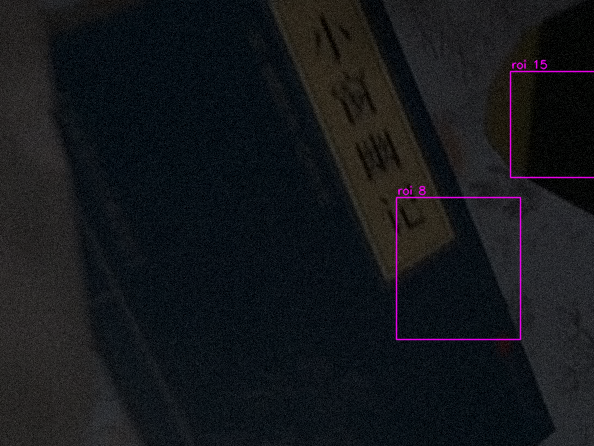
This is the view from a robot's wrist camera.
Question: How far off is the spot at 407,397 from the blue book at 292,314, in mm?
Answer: 49 mm

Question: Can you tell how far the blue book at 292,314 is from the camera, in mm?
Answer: 245 mm

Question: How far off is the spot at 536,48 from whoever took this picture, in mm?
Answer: 199 mm

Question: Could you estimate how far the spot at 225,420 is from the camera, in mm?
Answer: 233 mm

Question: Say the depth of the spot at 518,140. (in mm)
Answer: 202 mm

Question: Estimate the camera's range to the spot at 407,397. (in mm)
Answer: 266 mm

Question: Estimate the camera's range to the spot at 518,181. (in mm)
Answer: 310 mm

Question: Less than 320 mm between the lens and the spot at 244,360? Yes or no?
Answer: yes

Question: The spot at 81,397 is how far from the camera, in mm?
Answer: 182 mm

